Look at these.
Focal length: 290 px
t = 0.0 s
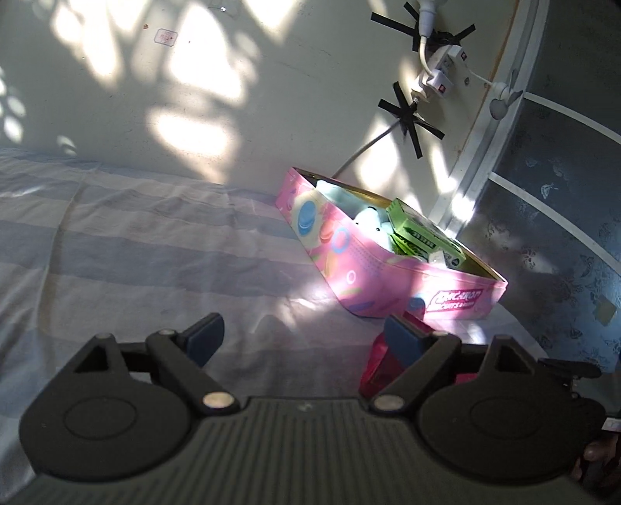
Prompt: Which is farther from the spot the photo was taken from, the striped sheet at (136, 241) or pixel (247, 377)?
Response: striped sheet at (136, 241)

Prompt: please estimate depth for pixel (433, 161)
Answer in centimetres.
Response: 66.5

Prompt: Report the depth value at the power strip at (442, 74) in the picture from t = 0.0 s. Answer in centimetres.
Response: 45.1

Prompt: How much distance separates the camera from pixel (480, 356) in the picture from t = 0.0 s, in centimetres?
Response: 8.3

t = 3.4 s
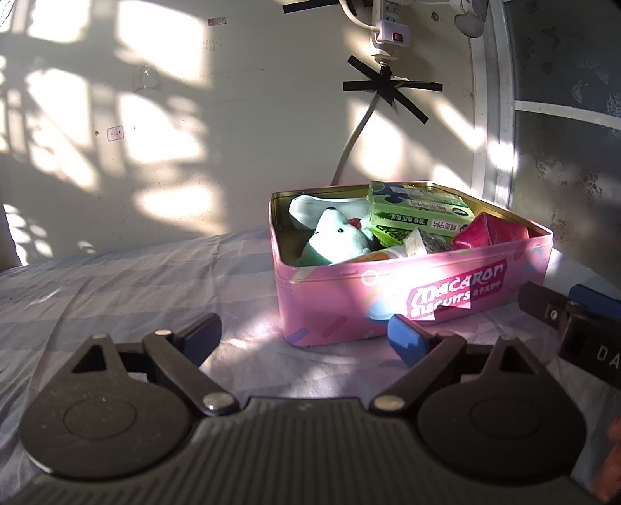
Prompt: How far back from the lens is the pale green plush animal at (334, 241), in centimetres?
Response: 29.3

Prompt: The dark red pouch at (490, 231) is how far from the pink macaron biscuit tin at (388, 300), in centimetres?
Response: 12.6

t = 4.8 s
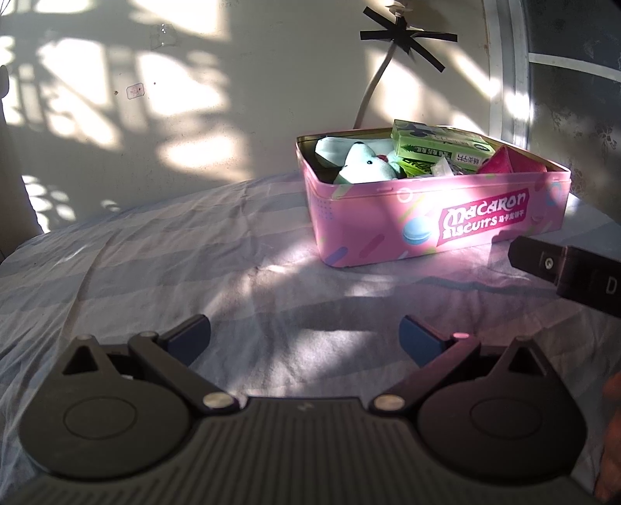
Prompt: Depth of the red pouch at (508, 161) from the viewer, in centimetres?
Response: 22.4

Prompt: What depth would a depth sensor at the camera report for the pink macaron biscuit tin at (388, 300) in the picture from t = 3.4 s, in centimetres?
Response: 21.3

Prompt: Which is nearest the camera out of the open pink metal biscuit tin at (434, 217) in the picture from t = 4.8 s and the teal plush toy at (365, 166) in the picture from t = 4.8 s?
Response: open pink metal biscuit tin

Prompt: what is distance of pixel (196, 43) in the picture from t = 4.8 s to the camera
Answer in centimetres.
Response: 37.2

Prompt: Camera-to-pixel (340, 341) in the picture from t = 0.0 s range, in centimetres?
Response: 22.9

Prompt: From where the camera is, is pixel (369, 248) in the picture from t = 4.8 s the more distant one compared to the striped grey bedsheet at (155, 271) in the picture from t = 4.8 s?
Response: No.

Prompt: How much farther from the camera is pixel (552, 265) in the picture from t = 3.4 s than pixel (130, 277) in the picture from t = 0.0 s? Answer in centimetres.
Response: 10.4

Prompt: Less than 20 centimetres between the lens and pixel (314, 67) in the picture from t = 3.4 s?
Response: No.

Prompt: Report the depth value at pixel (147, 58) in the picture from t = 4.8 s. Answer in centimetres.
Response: 36.3

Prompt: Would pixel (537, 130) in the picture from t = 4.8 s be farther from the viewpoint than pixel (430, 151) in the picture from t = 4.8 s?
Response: Yes.

